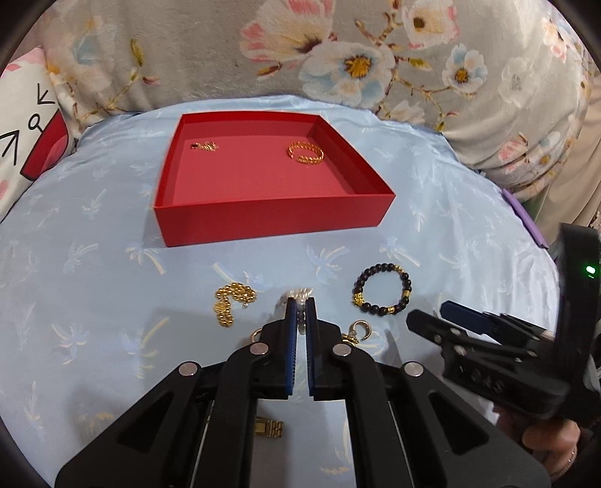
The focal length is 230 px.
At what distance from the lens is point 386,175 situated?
36.0 centimetres

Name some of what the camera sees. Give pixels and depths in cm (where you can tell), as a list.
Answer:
- small gold trinket (204, 146): 31.7 cm
- grey floral blanket (188, 48)
- shallow open red cardboard box (263, 215): 20.1 cm
- pale pearl-like beaded strand (299, 296)
- light blue palm-print satin sheet (432, 210): 33.3 cm
- gold crescent earring (360, 330): 17.7 cm

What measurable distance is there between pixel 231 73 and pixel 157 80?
16.2 centimetres

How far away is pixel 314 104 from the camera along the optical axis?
0.47 meters

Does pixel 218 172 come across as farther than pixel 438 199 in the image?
No

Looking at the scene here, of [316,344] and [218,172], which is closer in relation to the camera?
[316,344]

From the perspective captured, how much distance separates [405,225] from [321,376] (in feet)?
0.88

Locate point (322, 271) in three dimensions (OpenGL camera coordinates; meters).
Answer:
(0.020, -0.026, -0.211)

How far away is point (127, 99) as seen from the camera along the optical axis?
32.5cm

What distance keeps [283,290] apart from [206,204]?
94 mm

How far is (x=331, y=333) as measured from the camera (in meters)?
0.08

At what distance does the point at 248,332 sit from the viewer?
0.16 metres

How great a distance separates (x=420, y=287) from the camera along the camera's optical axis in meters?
0.22

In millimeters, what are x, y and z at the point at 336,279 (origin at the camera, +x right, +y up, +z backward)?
(33, -32, -208)

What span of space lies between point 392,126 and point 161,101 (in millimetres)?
567

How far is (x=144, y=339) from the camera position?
13.2cm

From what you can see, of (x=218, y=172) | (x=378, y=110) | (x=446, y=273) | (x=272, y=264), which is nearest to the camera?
(x=272, y=264)

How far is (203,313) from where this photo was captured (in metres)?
0.16
